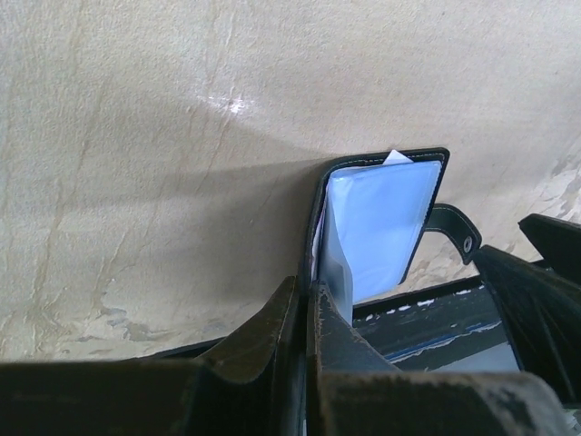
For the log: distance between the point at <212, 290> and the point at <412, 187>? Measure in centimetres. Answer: 12.0 cm
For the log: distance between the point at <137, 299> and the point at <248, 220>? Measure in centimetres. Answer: 6.3 cm
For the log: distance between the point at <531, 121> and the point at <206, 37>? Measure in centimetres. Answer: 20.6 cm
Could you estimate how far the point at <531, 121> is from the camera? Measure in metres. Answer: 0.233 m
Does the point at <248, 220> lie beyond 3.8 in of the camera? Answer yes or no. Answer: Yes
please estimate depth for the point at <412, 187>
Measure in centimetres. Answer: 20.9 cm
